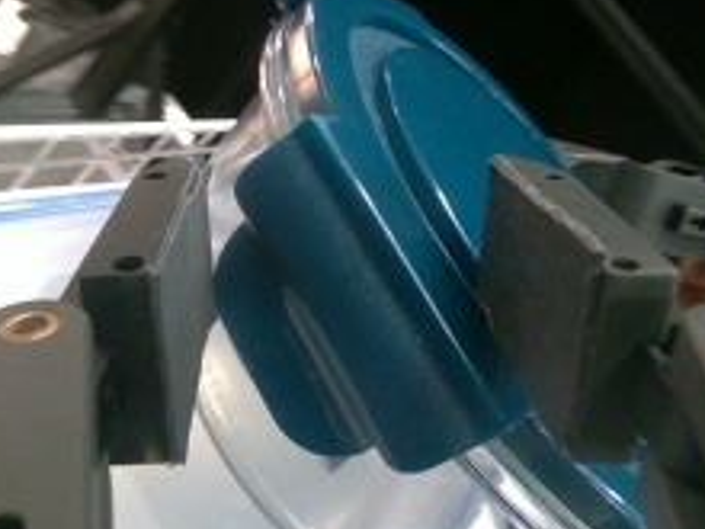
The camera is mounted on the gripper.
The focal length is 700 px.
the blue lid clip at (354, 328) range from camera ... 4.0in
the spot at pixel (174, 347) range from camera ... 3.3in
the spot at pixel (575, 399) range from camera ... 3.2in
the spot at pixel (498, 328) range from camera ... 3.9in
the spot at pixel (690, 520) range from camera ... 2.6in
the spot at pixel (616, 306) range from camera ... 3.0in
